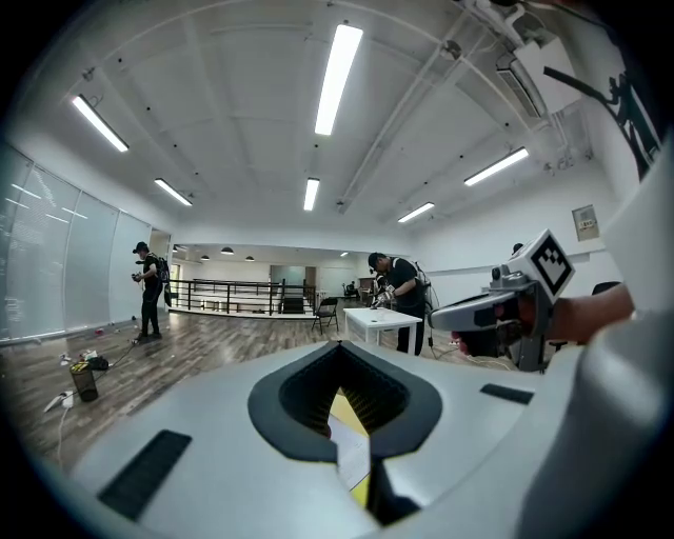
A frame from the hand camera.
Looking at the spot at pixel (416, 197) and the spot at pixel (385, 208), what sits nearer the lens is the spot at pixel (416, 197).
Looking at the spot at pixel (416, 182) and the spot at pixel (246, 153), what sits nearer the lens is the spot at pixel (246, 153).
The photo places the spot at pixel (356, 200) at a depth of 14 ft.
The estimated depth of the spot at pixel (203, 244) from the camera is 13 ft.
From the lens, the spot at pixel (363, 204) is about 15 ft away.
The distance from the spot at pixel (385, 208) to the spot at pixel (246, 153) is 13 ft.
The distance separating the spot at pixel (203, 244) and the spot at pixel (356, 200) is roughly 16 ft.
